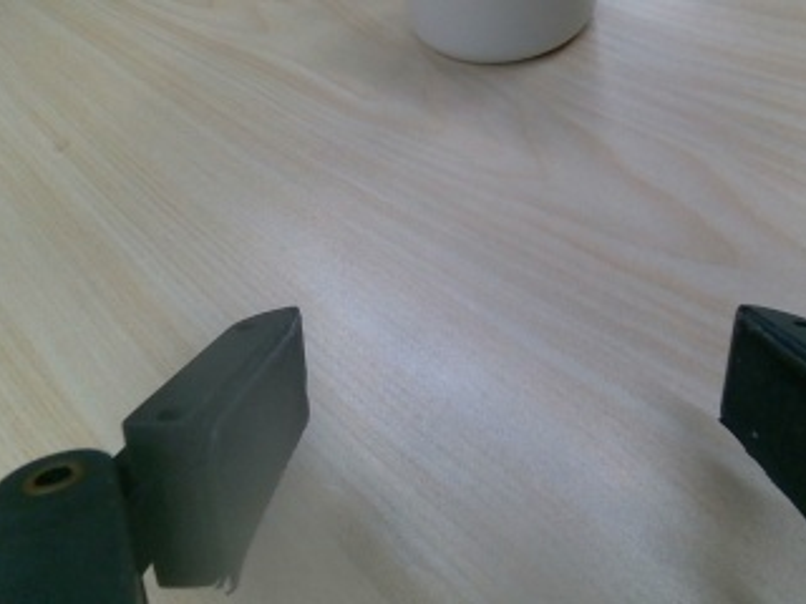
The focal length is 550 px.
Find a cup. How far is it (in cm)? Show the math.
Location: (499, 26)
Opposite edges: (414, 31), (580, 31)
Span in pixels = 580 - 414 = 166 px
Actual span ~ 5.8 cm
Distance from the camera = focal length * actual span / span in pixels = 550 * 5.8 / 166 = 19.2 cm
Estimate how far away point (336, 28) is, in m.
0.217
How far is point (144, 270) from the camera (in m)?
0.157
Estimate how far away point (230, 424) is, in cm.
6.9
